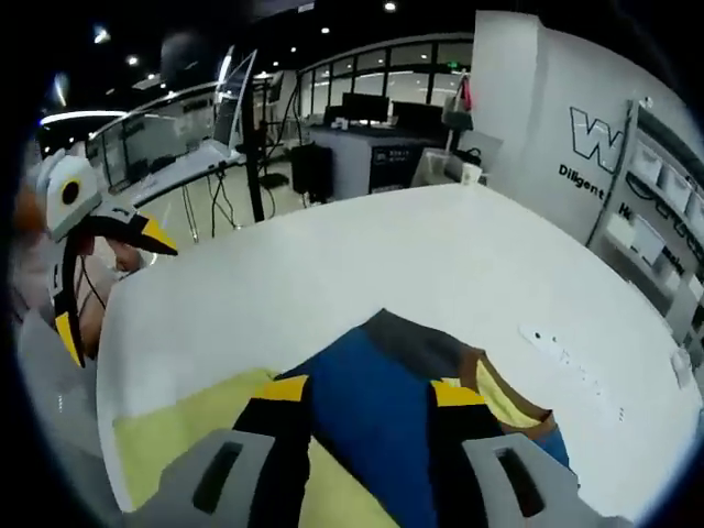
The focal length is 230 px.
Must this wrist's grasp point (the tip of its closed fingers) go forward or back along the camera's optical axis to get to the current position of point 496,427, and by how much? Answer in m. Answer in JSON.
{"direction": "back", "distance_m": 0.066}

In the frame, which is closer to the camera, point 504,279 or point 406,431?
point 406,431

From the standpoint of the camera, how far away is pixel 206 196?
251.1 centimetres

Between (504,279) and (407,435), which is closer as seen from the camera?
(407,435)

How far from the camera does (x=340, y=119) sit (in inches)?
79.52

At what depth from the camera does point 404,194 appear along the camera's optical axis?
0.593 metres

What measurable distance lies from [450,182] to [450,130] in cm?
68.4

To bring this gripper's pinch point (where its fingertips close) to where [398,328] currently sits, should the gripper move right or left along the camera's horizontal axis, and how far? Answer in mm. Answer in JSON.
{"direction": "right", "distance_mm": 27}

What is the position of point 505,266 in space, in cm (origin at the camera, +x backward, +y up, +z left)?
(-37.7, 1.5, -26.0)

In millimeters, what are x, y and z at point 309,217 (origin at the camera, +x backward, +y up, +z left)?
(-454, 117, 112)

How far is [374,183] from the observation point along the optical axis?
78.63 inches

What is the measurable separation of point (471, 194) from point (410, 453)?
744 millimetres

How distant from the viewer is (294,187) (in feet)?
8.394

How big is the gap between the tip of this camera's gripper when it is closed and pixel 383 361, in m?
0.098

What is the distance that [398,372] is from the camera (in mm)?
213

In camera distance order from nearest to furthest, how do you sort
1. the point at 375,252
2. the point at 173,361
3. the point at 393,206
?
the point at 173,361
the point at 375,252
the point at 393,206

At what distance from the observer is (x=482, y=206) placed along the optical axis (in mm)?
604

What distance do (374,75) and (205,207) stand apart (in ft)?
12.247

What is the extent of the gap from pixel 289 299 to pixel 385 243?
0.191 m

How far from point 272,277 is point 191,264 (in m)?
0.167

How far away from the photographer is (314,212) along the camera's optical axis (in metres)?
0.472

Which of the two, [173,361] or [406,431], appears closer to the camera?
[406,431]

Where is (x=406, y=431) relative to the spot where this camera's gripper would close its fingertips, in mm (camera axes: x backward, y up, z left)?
(-39, -80, -25)

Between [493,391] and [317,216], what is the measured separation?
42.7 cm

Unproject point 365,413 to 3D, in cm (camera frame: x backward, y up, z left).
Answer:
(-17.9, -12.1, -0.1)

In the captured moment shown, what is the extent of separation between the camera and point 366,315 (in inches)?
10.81

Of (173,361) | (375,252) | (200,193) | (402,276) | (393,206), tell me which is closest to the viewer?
(173,361)
